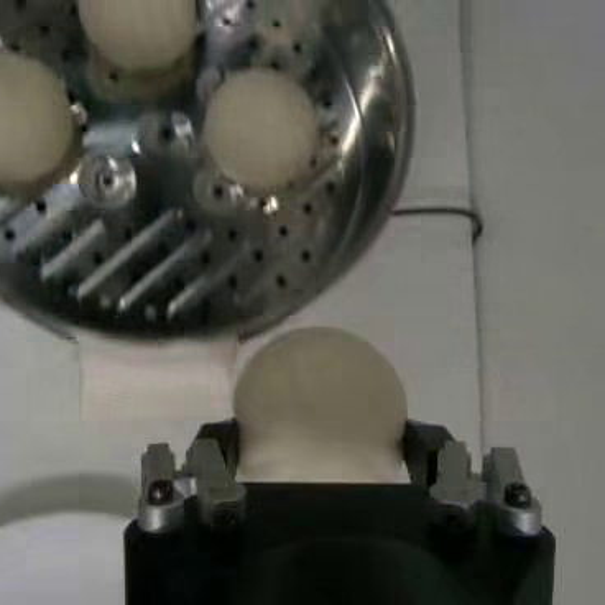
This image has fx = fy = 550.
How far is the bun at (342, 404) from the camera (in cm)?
23.0
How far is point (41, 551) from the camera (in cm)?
42.6
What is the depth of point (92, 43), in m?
0.35
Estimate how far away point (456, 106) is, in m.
0.59
